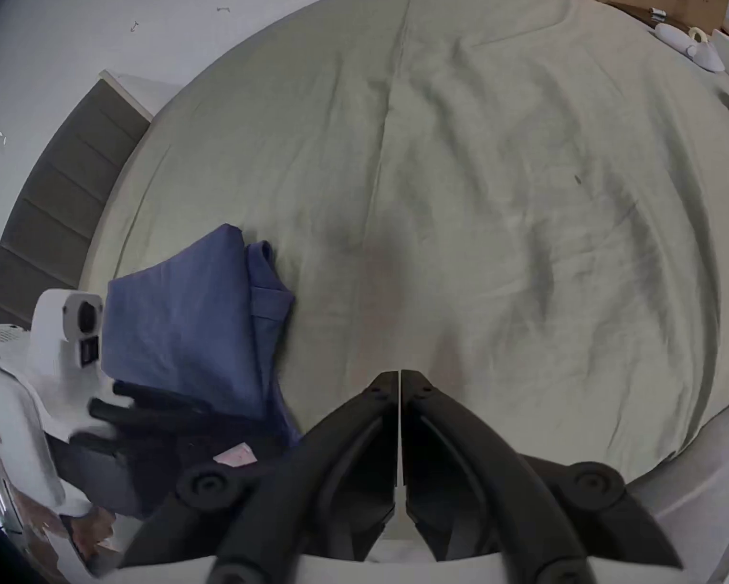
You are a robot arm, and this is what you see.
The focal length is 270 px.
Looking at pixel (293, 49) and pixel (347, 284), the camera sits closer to pixel (347, 284).
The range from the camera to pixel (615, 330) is ten centimetres.
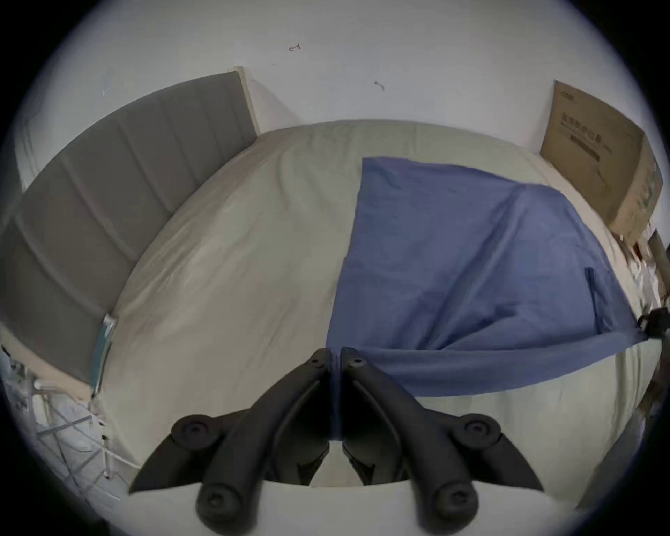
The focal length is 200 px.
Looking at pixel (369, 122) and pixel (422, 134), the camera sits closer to pixel (422, 134).
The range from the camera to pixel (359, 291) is twenty-one centimetres.
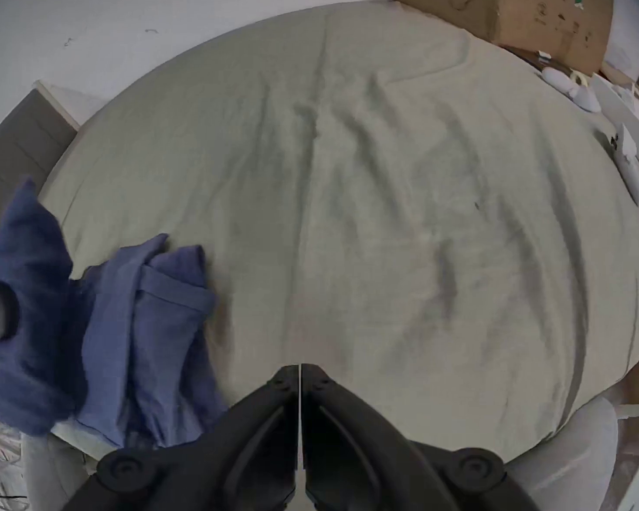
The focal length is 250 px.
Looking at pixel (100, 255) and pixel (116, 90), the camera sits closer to pixel (100, 255).
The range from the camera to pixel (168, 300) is sixteen centimetres.
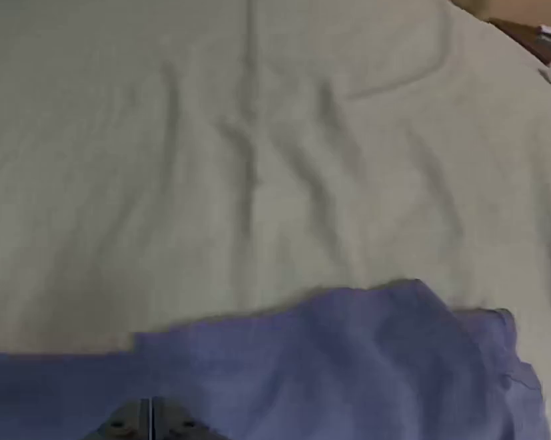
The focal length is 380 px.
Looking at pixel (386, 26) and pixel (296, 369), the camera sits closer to pixel (296, 369).
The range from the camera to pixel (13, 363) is sixteen centimetres.
